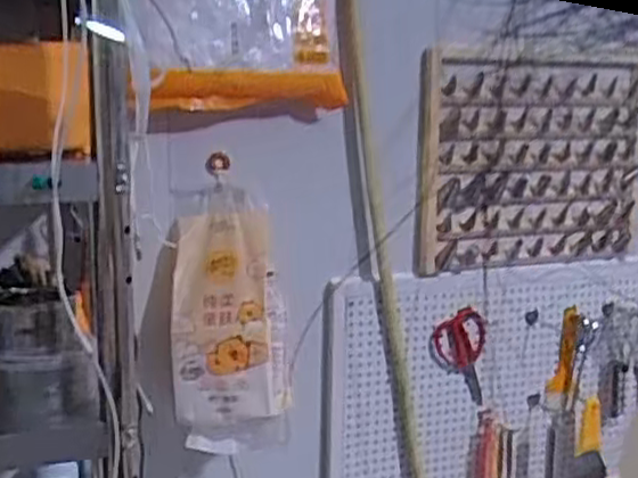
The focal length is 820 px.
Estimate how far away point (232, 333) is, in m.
1.004
